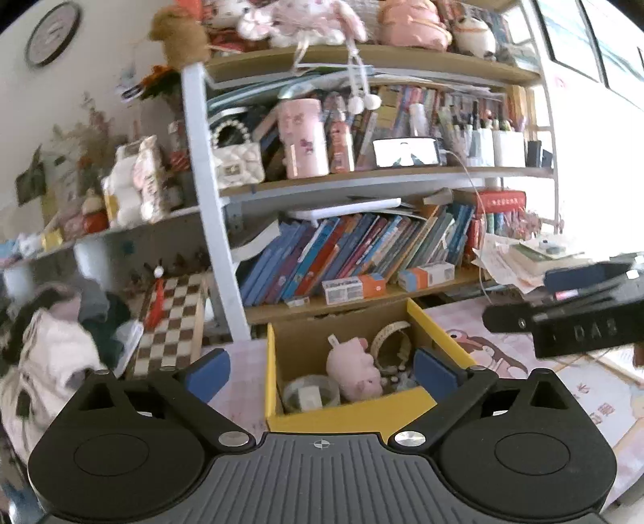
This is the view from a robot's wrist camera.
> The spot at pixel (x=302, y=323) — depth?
About 47.3 centimeters
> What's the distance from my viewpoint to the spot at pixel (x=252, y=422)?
About 41.3 centimeters
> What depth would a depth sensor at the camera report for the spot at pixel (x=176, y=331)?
About 53.8 centimeters
